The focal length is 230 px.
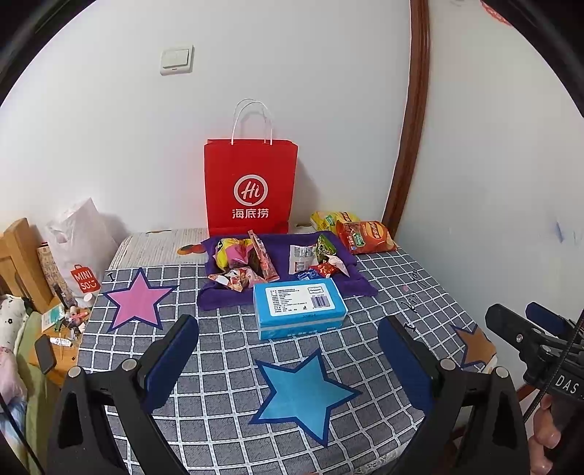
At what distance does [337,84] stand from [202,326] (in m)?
0.735

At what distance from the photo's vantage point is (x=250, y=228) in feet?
1.972

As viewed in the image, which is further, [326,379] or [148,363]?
[326,379]

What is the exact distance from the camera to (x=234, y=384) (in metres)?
0.290

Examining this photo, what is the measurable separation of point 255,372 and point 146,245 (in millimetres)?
478

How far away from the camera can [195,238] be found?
61.6 centimetres

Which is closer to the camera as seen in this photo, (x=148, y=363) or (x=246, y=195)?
(x=148, y=363)

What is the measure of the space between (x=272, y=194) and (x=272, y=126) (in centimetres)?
21.1

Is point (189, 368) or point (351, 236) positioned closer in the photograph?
point (189, 368)

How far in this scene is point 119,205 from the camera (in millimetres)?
537

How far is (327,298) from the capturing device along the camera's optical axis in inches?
15.48

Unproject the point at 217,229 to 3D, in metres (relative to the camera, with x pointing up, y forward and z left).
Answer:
(0.066, 0.579, 0.187)

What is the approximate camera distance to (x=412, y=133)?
65.4 cm

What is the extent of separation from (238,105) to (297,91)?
0.173 meters

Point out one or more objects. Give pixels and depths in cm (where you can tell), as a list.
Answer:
- purple cloth (285, 252)
- blue box (299, 305): 37.5 cm
- tabletop (383, 300): 47.9 cm
- red paper bag (251, 190): 53.6 cm

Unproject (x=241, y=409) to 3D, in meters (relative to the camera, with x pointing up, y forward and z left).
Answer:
(-0.220, 0.257, 0.065)

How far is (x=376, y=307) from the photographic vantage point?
0.459 meters

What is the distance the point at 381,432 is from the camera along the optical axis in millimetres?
234
